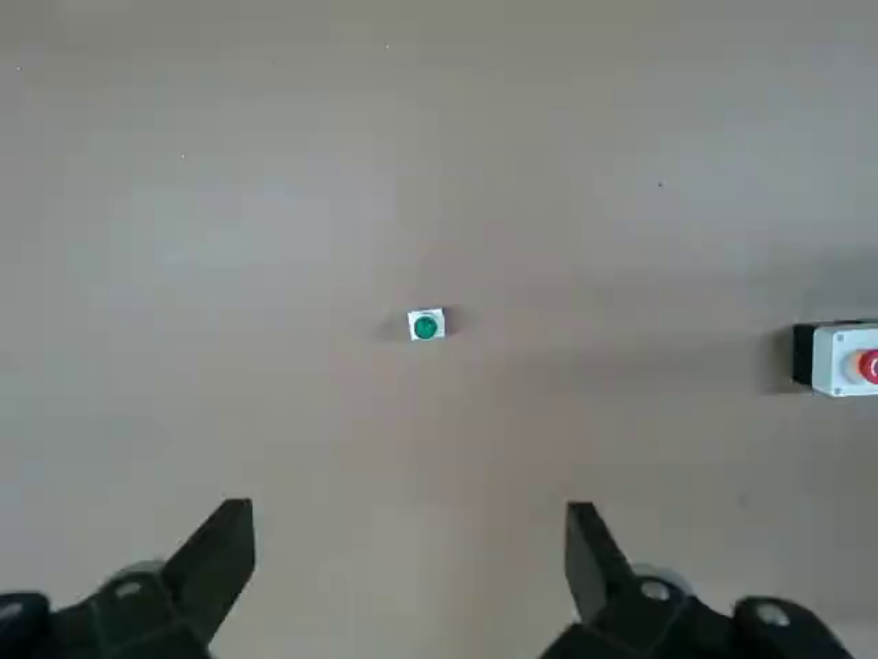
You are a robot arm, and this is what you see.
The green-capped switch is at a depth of 0.558m.
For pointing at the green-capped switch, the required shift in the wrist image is up.
